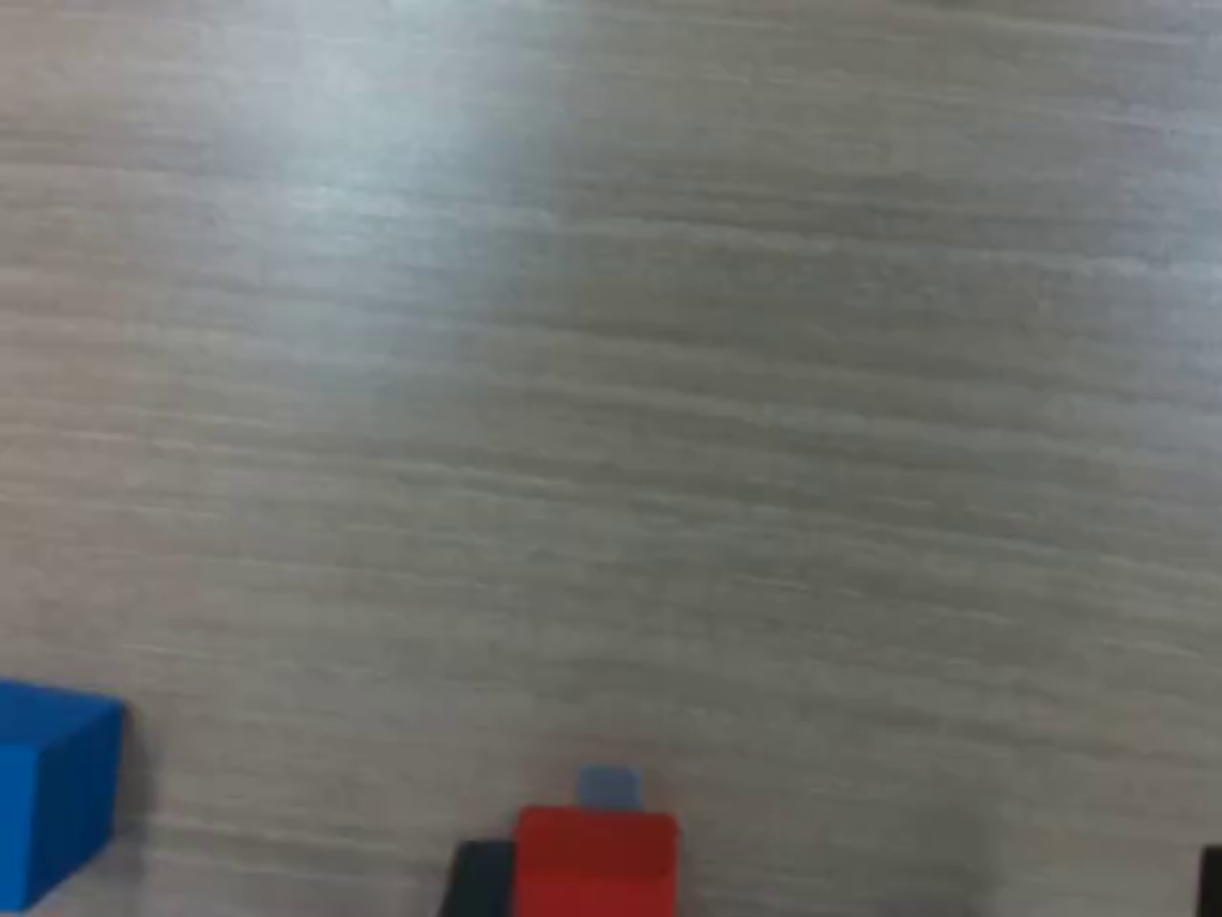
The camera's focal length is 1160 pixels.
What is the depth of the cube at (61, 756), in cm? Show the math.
Actual size ≈ 2.9 cm
Edge pixels: (61, 690), (61, 881)
Apparent size = 881 - 690 = 191 px
Distance from the camera = focal length × actual size / apparent size = 1160 × 2.9 / 191 = 17.6 cm
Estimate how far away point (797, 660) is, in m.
0.184
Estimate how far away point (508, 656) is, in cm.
18.7
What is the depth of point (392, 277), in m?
0.185
